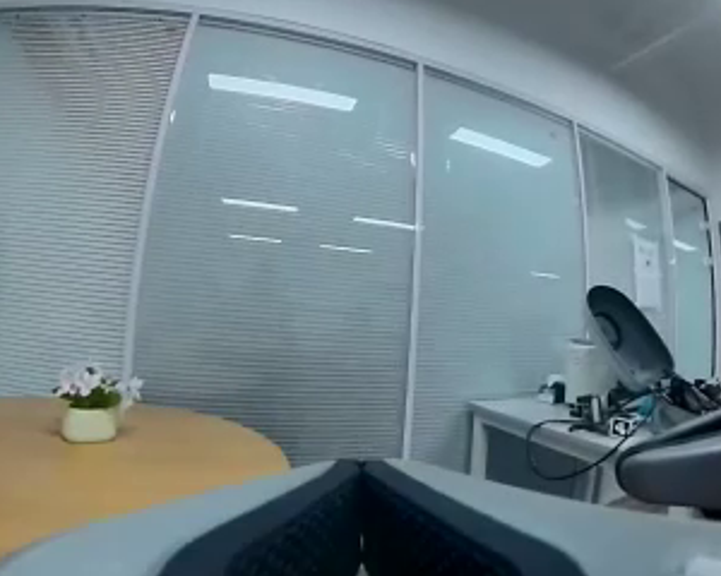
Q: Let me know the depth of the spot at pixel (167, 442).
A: Roughly 77.5 cm from the viewpoint.
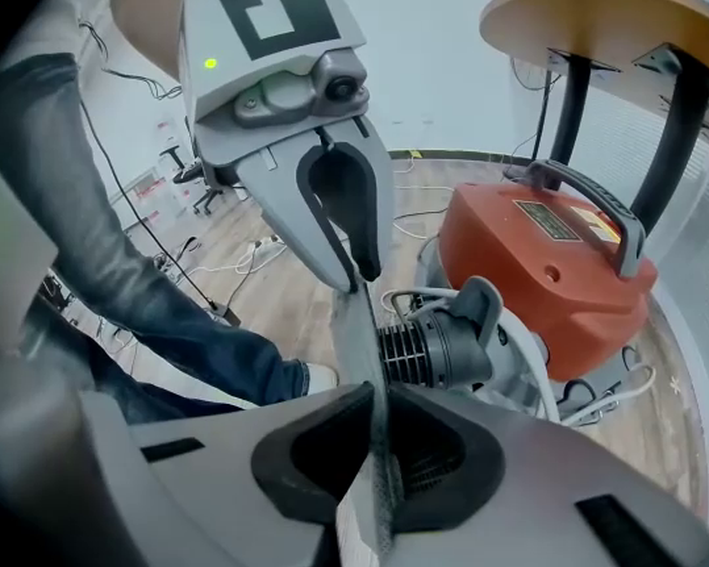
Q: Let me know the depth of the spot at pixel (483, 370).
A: Roughly 10.8 cm from the viewpoint.
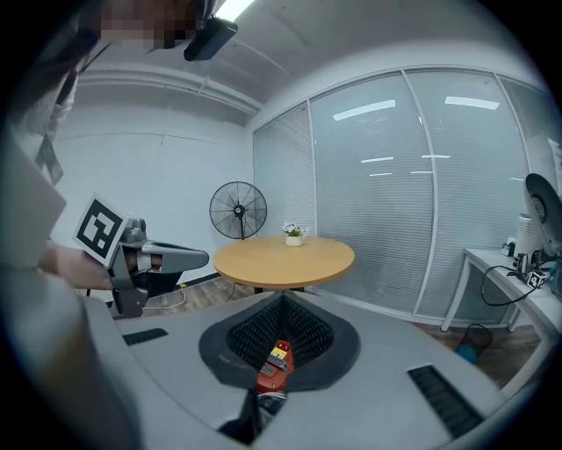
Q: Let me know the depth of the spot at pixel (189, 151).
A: Roughly 147.4 cm from the viewpoint.
